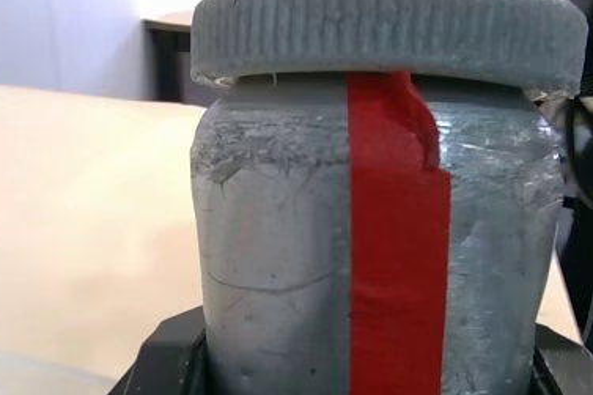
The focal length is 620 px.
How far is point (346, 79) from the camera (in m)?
0.064
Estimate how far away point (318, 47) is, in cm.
6.3
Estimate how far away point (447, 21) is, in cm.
6.1
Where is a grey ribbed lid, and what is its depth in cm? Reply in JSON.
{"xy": [346, 21], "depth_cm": 6.2}
